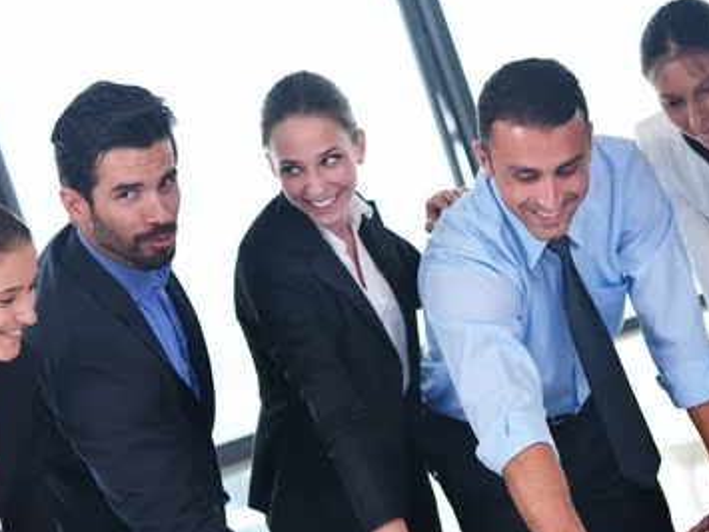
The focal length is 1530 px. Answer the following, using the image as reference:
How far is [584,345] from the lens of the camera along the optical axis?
8.74ft

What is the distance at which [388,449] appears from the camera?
2863 millimetres

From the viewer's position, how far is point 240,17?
444 cm

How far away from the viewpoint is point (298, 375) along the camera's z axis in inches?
109

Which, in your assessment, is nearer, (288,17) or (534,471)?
(534,471)

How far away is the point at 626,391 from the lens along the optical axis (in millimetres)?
2710

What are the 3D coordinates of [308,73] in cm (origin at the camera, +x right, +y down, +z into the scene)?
(-9, -38, 300)

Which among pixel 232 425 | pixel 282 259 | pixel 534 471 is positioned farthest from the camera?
pixel 232 425

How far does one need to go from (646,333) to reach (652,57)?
0.59 metres

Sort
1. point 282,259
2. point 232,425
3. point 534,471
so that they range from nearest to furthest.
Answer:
point 534,471 → point 282,259 → point 232,425

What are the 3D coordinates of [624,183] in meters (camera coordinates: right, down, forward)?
(0.49, -0.15, 2.77)

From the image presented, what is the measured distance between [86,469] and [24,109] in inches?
66.6

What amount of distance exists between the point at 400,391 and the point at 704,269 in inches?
27.8

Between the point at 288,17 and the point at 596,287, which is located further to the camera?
the point at 288,17

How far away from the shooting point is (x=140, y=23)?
4361 millimetres

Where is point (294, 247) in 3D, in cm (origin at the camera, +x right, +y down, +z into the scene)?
(-11, -4, 289)

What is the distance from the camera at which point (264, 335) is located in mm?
2877

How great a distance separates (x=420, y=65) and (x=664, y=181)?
1.45 metres

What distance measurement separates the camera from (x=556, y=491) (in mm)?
2382

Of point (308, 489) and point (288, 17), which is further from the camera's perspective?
point (288, 17)

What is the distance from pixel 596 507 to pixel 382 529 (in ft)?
1.37

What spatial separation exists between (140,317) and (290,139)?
49 centimetres

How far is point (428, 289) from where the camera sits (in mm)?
2672
